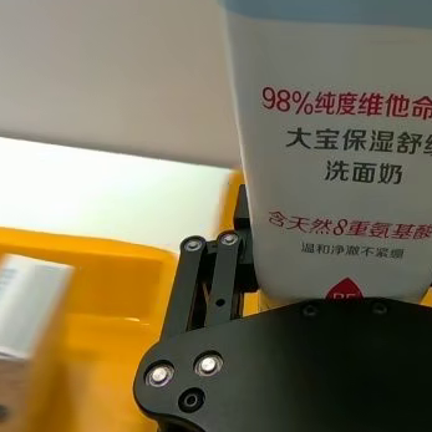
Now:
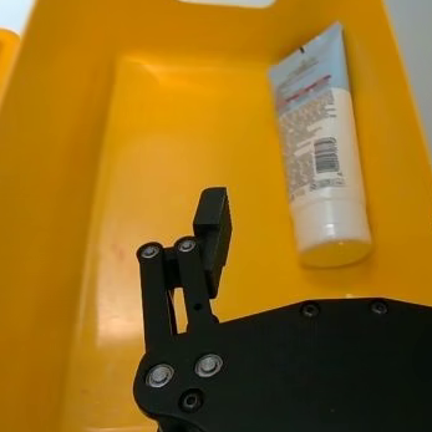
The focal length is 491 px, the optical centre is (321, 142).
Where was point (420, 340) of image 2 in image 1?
on the gripper
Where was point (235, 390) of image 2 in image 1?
on the gripper
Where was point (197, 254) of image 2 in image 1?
on the gripper
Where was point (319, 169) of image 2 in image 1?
hidden
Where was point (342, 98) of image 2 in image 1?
out of view
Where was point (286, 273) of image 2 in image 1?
out of view
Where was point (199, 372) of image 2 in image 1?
on the gripper
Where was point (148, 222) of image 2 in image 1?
out of view
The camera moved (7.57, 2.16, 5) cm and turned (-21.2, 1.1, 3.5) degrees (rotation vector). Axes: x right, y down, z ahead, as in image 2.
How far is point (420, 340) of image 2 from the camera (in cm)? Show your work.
Same point in image 1: it moves with the camera, so can't triangulate
Estimated depth ~ 11.2 cm
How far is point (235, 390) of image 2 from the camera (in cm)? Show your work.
Same point in image 1: it moves with the camera, so can't triangulate
Estimated depth ~ 10.3 cm
